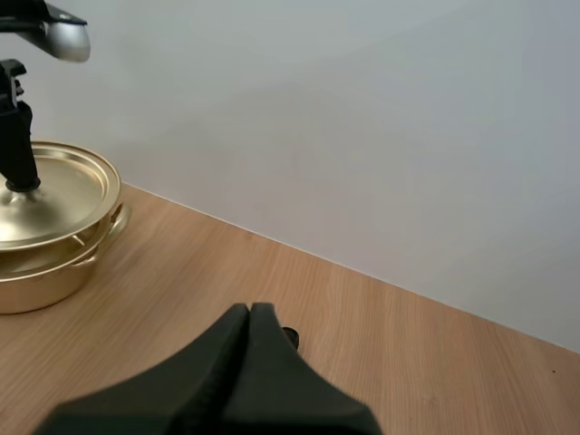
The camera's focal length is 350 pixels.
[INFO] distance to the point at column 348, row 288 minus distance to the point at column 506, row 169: 9.4cm.
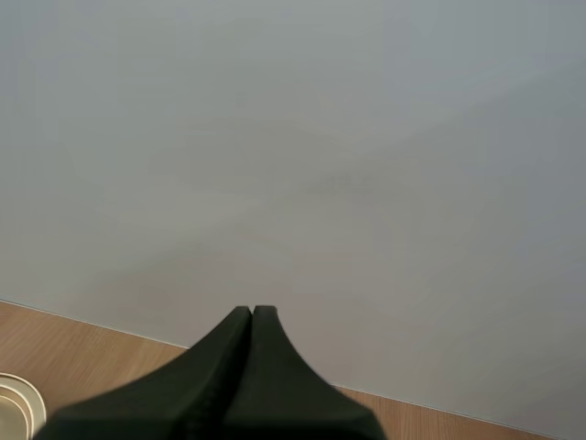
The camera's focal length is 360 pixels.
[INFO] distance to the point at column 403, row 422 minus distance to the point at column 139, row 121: 12.7cm.
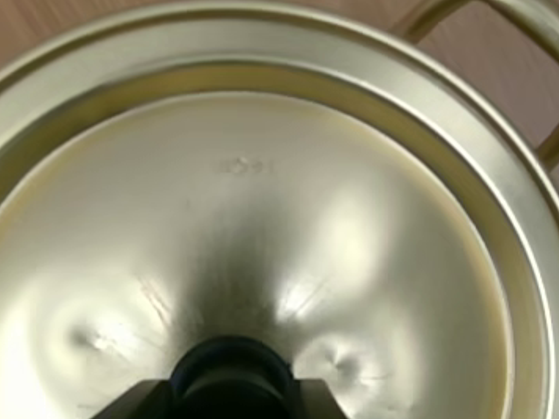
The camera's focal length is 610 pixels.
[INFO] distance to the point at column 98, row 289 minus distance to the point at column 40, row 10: -9.4cm.
